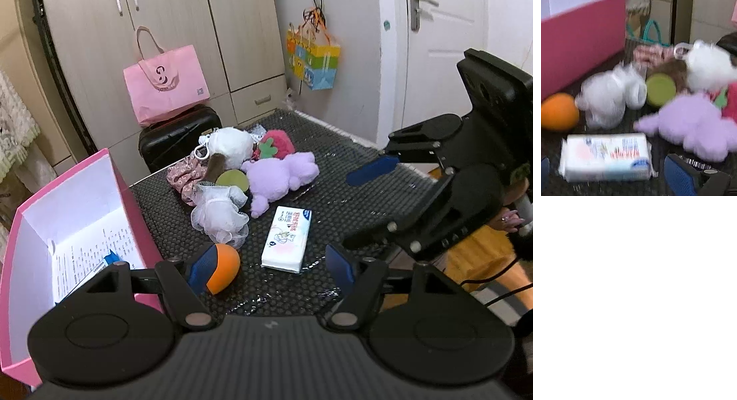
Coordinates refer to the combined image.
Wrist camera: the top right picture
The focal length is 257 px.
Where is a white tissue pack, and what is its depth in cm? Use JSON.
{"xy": [608, 157], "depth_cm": 23.2}
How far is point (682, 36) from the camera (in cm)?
127.9
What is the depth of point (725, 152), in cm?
21.5
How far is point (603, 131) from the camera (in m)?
0.290
